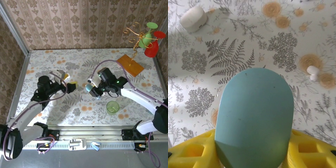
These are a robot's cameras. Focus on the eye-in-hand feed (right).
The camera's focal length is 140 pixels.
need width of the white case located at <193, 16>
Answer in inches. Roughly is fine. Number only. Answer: 2
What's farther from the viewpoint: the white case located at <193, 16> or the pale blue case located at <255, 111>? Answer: white case
